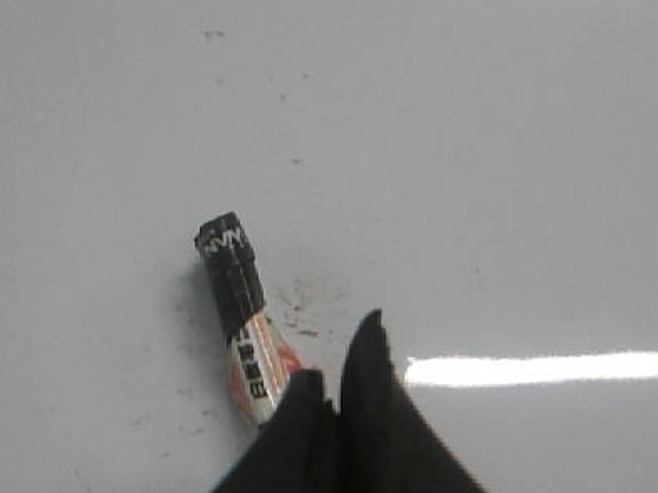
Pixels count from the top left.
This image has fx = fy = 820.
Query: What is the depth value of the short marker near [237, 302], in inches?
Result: ~12 inches
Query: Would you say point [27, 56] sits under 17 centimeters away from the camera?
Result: nope
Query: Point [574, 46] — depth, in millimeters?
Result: ~360 millimeters
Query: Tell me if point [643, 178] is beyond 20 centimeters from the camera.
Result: yep
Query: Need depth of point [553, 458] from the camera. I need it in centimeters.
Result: ~33 centimeters
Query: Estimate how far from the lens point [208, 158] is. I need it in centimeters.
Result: ~35 centimeters
